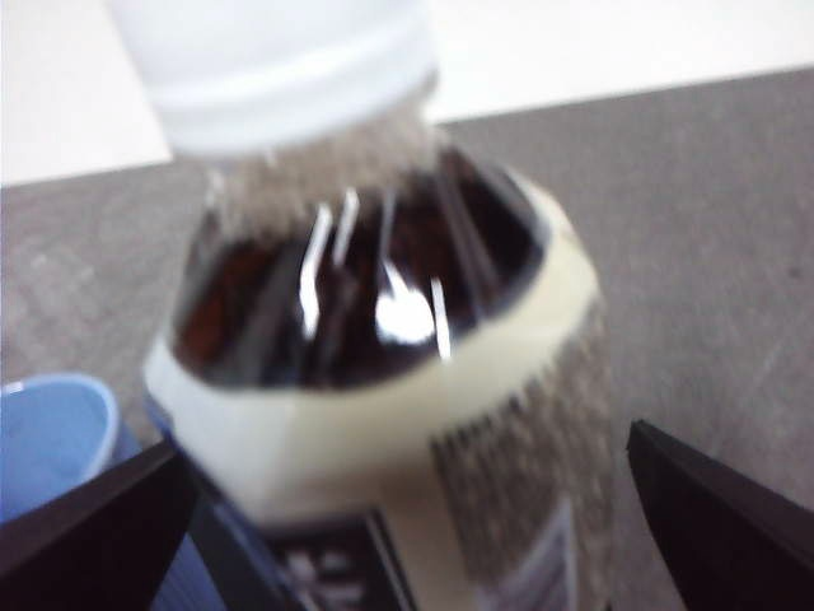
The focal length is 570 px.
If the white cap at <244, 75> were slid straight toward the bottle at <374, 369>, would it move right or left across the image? Right
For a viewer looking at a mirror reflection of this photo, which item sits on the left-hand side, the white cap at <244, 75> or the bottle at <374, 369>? The bottle
